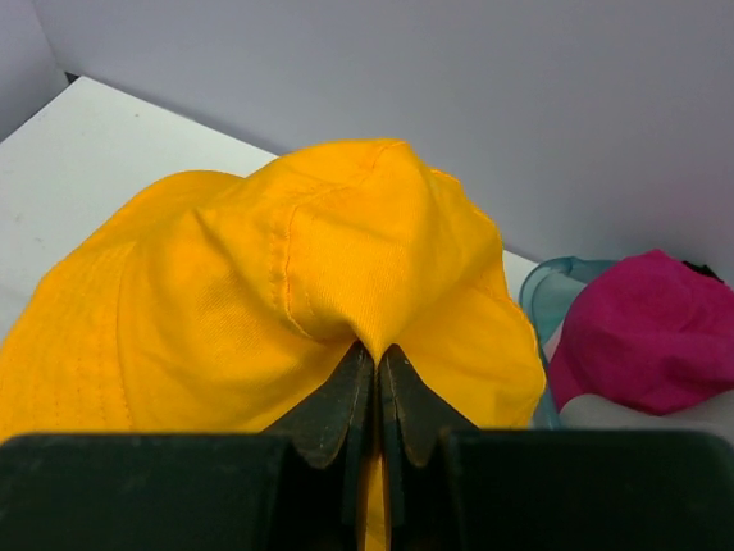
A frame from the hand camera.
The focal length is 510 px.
Judging by depth only, is point (607,417) nearer to the viewer than point (506,232)? Yes.
Checking: how far is point (327,394) from my camera right now? Roughly is fine. Approx. 10 cm.
Depth reading at point (57,415)? Roughly is fine. Approx. 16 cm.
